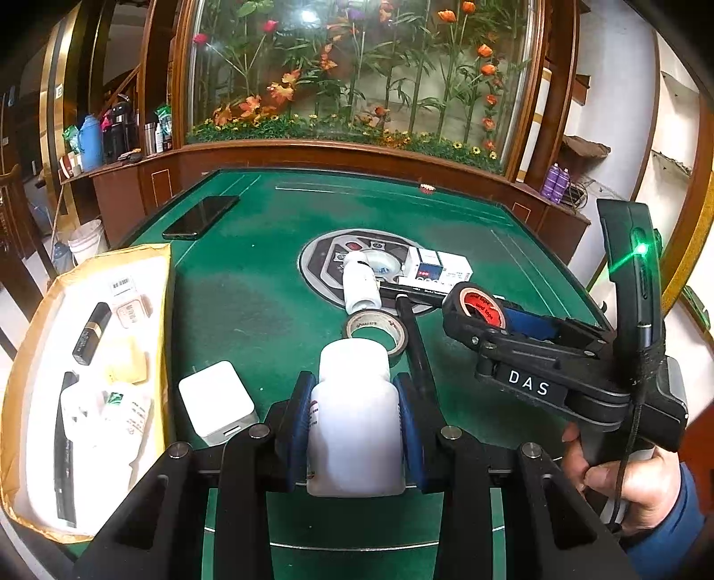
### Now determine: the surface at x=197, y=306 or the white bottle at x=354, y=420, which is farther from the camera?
The surface at x=197, y=306.

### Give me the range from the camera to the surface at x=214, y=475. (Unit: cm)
6.0 centimetres.

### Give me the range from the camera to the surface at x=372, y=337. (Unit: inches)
10.1 inches.

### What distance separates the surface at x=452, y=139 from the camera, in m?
1.176 metres.

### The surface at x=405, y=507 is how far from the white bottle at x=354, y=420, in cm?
11.8 centimetres.

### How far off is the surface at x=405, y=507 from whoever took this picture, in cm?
14.5 centimetres.

